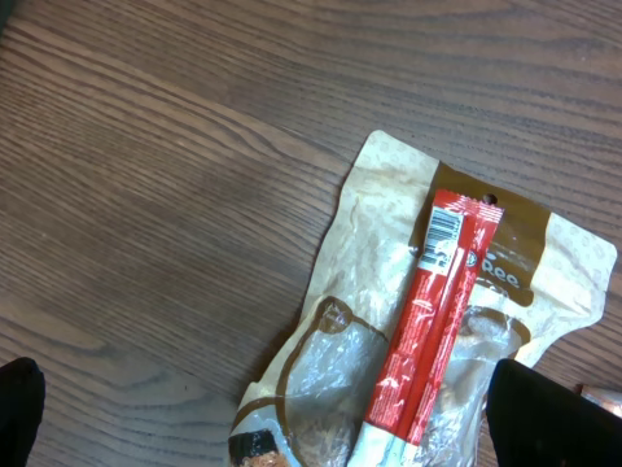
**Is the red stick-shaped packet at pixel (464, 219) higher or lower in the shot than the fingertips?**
The red stick-shaped packet at pixel (464, 219) is higher in the shot.

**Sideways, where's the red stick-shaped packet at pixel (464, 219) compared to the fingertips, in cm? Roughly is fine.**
10 cm right, more or less.

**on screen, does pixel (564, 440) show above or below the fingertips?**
In the picture, pixel (564, 440) is below the fingertips.

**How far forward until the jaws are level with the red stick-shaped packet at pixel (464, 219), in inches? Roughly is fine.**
Roughly 5 in ahead of the tips.

